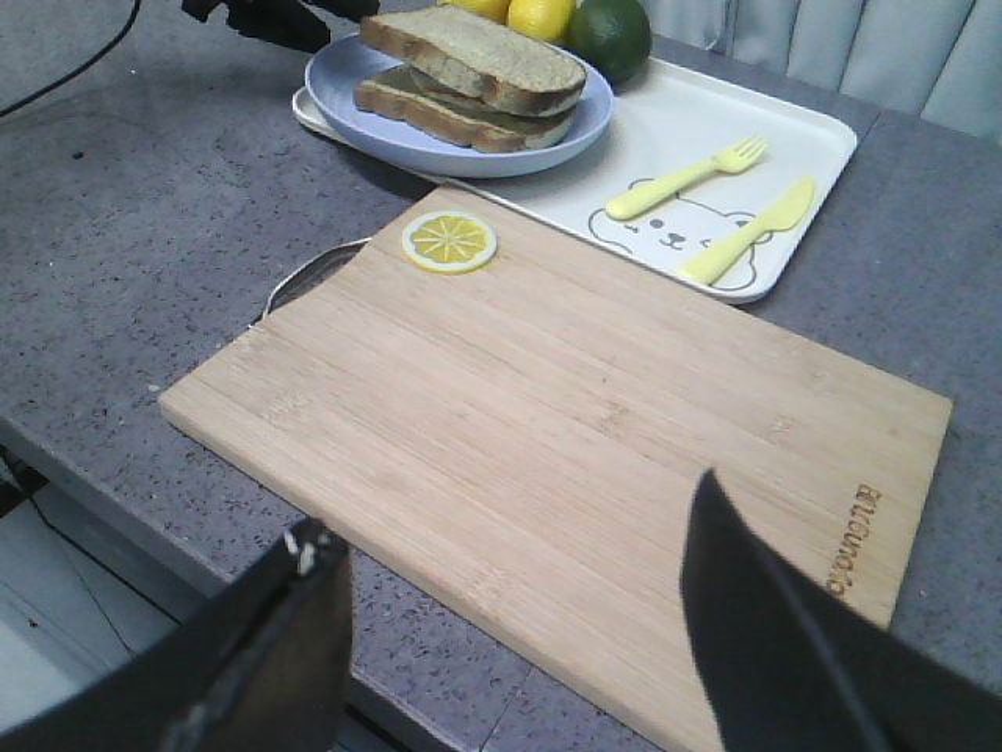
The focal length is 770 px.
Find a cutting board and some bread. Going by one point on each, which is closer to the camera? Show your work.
Cutting board: pixel (506, 426), depth ≈ 37.4 cm
Bread: pixel (392, 94), depth ≈ 55.6 cm
Depths: 37.4 < 55.6
Closer: cutting board
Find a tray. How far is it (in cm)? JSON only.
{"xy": [677, 116], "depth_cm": 63.0}
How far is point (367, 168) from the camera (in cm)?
55.1
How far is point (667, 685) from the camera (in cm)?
29.4
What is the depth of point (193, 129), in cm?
56.9
